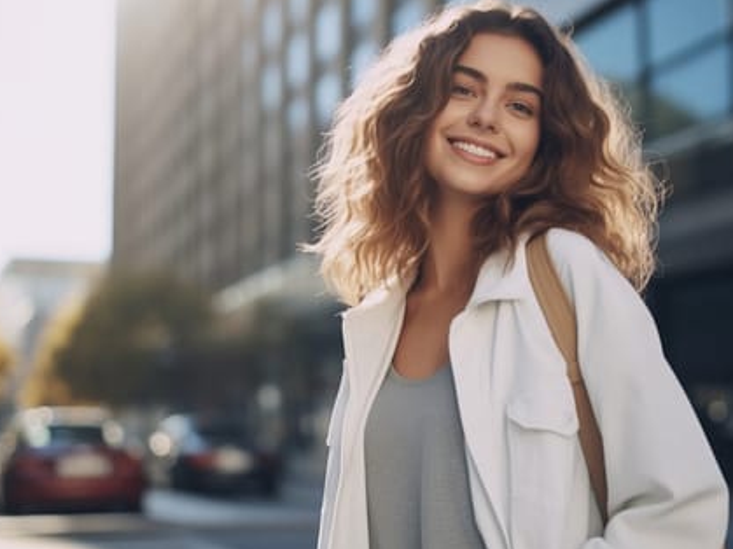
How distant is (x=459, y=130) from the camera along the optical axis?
2.22m

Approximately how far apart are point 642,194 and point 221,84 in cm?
5154

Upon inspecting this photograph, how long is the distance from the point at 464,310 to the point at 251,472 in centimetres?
1931

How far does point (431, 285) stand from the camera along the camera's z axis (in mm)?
2399

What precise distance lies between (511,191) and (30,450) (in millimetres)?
15109

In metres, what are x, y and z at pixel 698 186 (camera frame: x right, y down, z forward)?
(5.12, -1.36, 18.40)

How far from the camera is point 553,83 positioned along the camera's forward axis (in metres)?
2.16

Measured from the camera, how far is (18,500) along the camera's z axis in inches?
635

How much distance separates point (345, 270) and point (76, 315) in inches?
1951

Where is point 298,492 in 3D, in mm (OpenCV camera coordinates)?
(-1314, 4203, 23375)

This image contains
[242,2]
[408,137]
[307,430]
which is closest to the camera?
[408,137]

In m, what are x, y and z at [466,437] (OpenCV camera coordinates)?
(0.15, 0.25, 1.84)

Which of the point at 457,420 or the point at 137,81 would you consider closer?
the point at 457,420

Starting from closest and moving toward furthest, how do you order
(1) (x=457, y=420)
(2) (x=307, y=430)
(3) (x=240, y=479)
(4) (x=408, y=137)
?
(1) (x=457, y=420), (4) (x=408, y=137), (3) (x=240, y=479), (2) (x=307, y=430)

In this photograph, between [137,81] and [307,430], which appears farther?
[137,81]

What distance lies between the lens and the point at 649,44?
2099 centimetres

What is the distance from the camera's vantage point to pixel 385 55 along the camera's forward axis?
262 centimetres

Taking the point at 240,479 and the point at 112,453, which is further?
the point at 240,479

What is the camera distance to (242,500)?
20.1m

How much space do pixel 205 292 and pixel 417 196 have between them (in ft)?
144

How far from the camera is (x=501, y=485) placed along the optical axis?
180 cm

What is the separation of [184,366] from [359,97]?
40346mm

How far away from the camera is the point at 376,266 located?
8.30 ft
